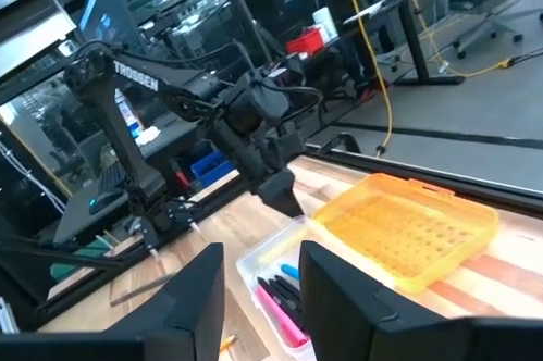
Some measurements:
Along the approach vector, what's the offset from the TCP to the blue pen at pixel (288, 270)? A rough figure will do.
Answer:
0.32 m
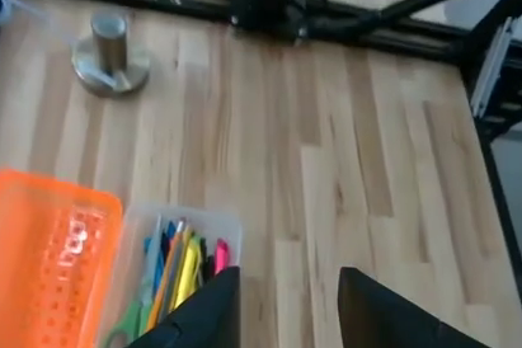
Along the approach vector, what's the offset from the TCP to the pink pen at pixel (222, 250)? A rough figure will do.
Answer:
0.34 m
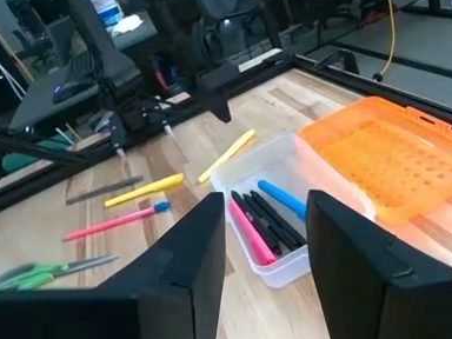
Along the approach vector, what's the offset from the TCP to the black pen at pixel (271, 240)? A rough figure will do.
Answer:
0.25 m
